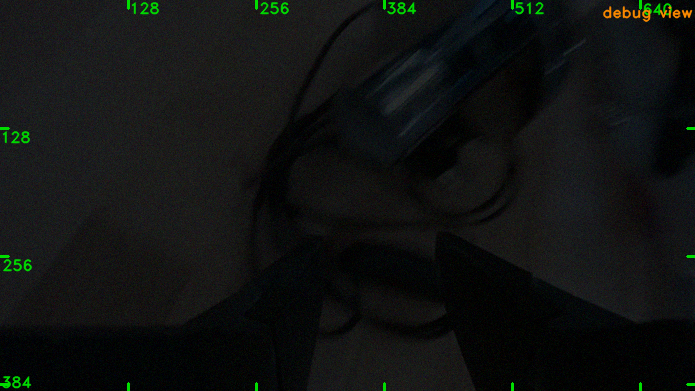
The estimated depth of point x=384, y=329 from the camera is 17.9cm.
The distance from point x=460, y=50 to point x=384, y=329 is 13.4cm.
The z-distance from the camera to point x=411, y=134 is 13.5cm.
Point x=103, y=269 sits 13.0cm from the camera.
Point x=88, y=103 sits 14.0cm from the camera.
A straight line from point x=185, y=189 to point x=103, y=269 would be 4.2cm long.
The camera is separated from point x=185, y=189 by 15.0cm.
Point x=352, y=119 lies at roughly 13.7cm from the camera.
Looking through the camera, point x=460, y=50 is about 13.7cm away.
